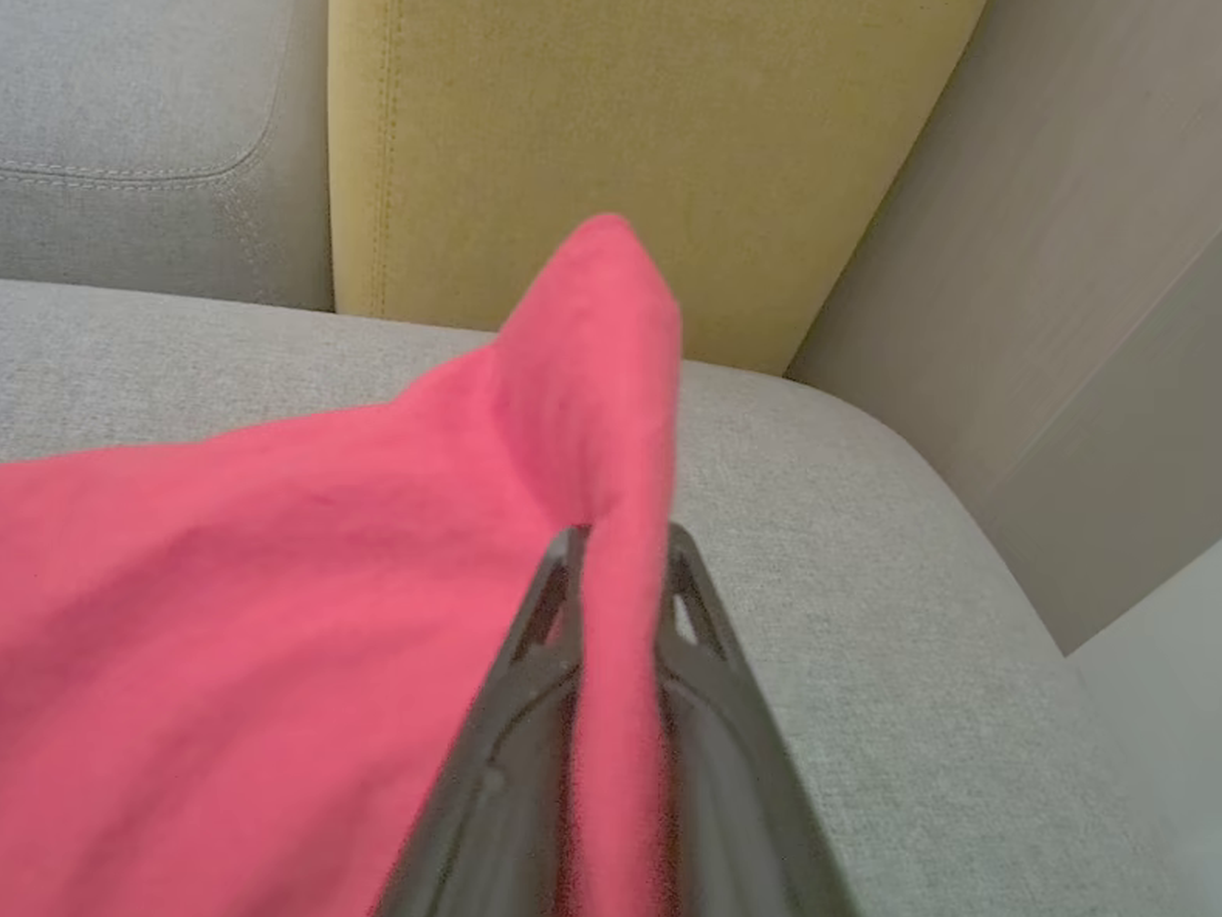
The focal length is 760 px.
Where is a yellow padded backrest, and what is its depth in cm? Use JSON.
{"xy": [646, 44], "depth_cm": 33.7}
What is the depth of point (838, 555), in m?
0.302
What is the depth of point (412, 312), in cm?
43.2
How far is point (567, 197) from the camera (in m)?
0.387
